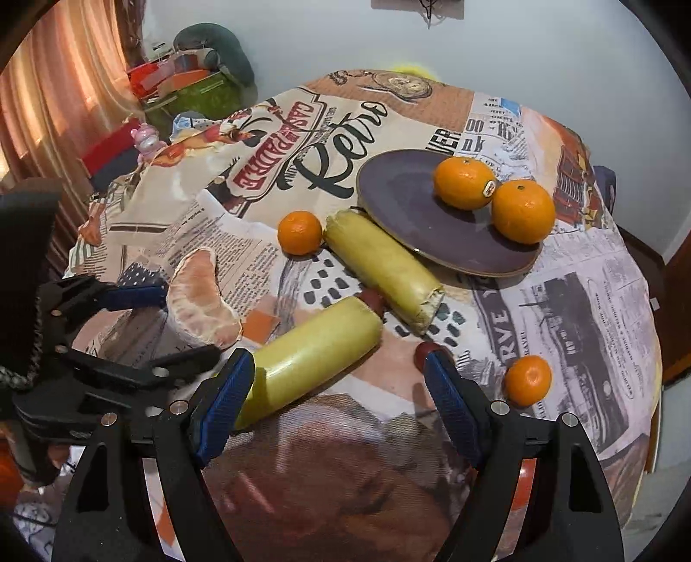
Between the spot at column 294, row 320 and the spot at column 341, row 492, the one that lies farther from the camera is the spot at column 294, row 320.
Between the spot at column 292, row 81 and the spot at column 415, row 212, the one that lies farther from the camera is the spot at column 292, row 81.
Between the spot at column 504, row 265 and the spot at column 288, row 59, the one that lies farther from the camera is the spot at column 288, row 59.
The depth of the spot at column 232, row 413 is 3 in.
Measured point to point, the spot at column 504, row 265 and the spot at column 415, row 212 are 4 in apart.
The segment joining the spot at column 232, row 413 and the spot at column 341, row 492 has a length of 3 in.
